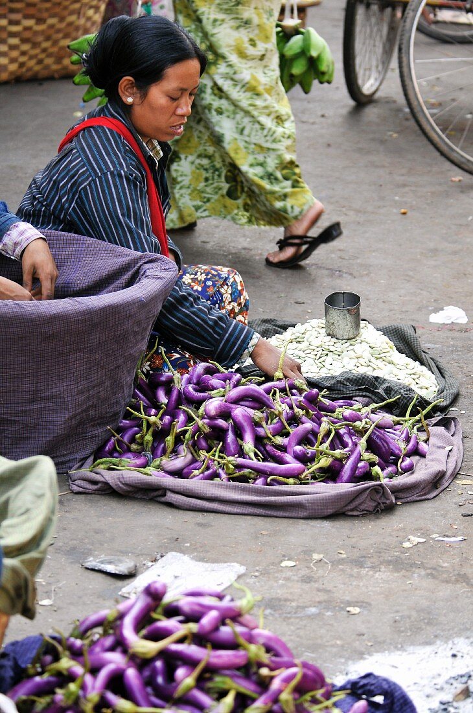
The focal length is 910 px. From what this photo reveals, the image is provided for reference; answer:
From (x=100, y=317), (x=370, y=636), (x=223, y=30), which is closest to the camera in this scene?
(x=370, y=636)

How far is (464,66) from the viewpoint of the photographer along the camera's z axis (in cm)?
778

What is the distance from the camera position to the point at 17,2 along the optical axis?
19.3 ft

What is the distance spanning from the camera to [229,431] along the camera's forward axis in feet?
8.60

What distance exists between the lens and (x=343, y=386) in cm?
304

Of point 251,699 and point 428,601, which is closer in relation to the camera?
point 251,699

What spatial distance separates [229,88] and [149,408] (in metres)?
1.83

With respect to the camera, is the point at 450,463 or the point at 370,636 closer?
the point at 370,636

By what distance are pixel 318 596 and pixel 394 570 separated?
0.74ft

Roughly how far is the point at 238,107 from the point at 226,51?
0.80 feet

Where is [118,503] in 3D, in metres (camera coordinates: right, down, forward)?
(-0.32, 0.40, 2.44)

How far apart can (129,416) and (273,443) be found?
0.46m

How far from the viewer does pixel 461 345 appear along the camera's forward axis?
3.57m

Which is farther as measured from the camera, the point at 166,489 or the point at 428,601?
the point at 166,489

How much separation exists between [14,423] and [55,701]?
108cm

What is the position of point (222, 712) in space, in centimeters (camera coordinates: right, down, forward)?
(-2, 54, 140)

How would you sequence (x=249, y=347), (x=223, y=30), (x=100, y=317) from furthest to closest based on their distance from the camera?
1. (x=223, y=30)
2. (x=249, y=347)
3. (x=100, y=317)

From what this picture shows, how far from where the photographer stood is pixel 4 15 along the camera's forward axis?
5.90m

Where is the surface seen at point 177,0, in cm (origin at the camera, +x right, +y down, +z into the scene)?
(-26, -156, 401)

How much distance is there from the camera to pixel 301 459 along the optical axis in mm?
2596

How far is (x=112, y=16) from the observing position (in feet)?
22.4

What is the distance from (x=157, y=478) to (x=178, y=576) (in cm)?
41

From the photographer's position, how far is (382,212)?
16.4 feet
